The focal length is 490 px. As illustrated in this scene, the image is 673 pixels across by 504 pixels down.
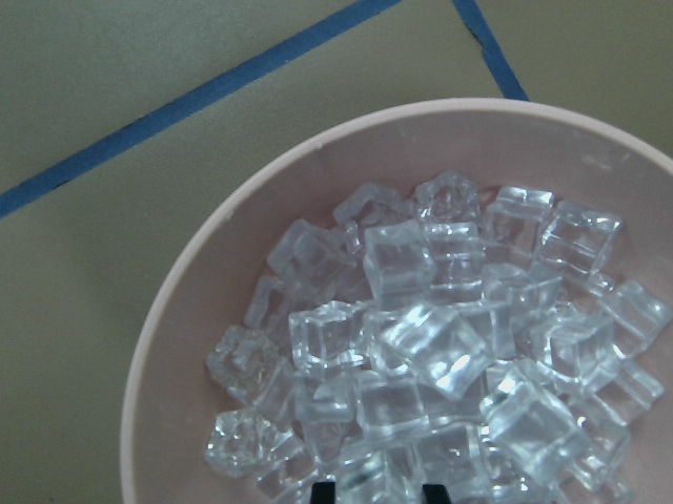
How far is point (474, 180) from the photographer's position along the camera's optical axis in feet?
0.610

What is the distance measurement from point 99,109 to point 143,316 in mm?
101

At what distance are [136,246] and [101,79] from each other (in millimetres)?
81

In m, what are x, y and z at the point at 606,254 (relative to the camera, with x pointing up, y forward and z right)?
(-0.002, 0.182, 0.100)

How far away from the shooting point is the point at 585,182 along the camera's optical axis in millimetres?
165

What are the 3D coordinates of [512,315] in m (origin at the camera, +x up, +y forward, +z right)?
(-0.024, 0.180, 0.065)

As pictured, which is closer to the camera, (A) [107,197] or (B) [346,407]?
(B) [346,407]

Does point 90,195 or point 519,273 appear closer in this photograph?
point 519,273

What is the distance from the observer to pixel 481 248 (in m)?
0.181

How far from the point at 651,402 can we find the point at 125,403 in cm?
18.8

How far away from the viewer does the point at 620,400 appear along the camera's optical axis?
18.6 cm

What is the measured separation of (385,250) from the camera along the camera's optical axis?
0.562 ft

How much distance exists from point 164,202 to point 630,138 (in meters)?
0.191

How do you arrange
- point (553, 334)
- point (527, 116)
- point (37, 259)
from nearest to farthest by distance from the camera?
point (527, 116) → point (553, 334) → point (37, 259)

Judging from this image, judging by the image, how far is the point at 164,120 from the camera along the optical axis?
0.761ft

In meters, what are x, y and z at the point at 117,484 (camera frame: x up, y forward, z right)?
(-0.112, 0.231, -0.105)

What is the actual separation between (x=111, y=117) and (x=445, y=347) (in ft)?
0.616

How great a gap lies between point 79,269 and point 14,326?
0.134ft

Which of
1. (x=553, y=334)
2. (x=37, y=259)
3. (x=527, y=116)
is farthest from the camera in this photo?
(x=37, y=259)

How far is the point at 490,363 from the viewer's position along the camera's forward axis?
17.4cm

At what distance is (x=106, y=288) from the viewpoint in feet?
0.758

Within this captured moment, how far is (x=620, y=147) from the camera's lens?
0.142 metres

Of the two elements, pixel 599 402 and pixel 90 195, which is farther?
pixel 90 195
